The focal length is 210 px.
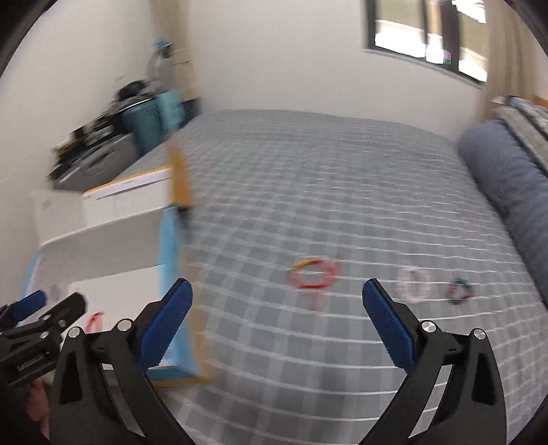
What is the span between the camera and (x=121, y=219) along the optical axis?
0.864 ft

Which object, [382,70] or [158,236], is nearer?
[158,236]

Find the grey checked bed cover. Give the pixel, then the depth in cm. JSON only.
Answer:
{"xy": [308, 205], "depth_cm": 49.0}

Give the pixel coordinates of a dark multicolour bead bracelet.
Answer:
(460, 292)

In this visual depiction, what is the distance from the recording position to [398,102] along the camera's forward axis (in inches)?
32.82

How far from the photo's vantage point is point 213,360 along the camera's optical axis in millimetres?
225

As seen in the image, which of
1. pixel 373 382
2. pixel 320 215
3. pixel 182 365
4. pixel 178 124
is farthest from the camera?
pixel 178 124

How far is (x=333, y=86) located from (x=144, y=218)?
1.047 m

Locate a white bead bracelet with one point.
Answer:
[413,286]

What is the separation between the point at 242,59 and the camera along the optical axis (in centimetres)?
89.4

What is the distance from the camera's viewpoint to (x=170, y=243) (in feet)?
0.780

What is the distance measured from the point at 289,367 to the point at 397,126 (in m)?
1.101

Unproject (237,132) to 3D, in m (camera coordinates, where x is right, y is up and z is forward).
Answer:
(-0.197, 0.417, 0.905)

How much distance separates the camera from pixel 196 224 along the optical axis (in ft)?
1.456

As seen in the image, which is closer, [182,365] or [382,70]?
[182,365]

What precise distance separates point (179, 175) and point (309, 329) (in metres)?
0.358

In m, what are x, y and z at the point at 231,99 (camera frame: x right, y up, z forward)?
(-0.284, 0.726, 1.073)

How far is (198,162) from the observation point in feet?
2.337

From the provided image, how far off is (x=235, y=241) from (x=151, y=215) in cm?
16.8

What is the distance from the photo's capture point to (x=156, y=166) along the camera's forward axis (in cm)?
72.5
